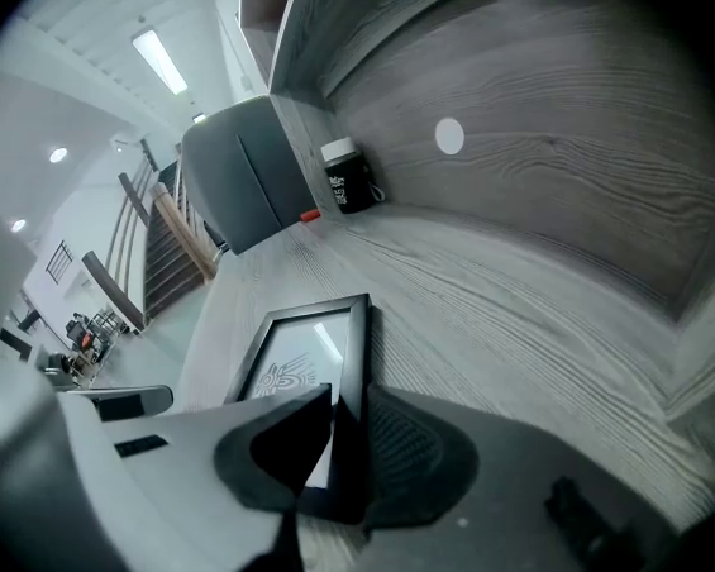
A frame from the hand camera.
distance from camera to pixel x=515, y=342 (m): 0.103
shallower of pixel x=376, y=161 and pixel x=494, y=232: pixel x=494, y=232
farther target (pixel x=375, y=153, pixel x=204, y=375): pixel x=375, y=153
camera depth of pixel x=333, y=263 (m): 0.257
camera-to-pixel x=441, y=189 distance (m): 0.271
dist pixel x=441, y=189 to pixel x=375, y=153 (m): 0.174
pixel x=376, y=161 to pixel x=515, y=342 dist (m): 0.402
